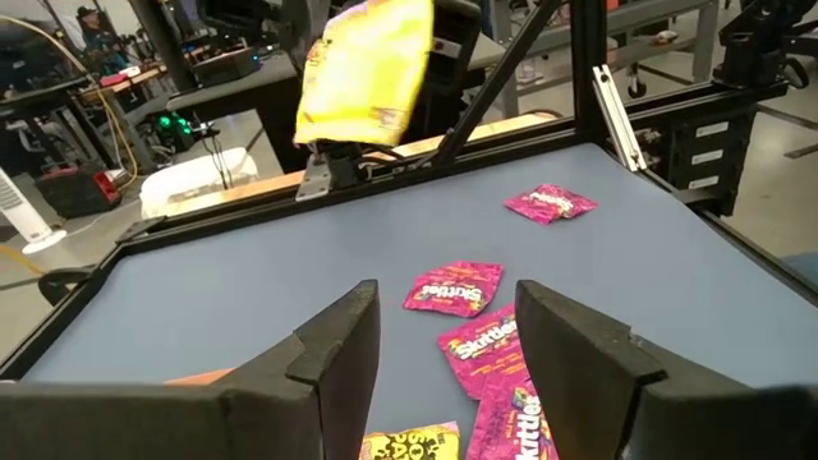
Would the gripper have to move left or right to meet the packet at (550, 203)?
right
Along the gripper's forward direction, how far do the fingertips have left to the packet at (550, 203), in cm? Number only.
36.5
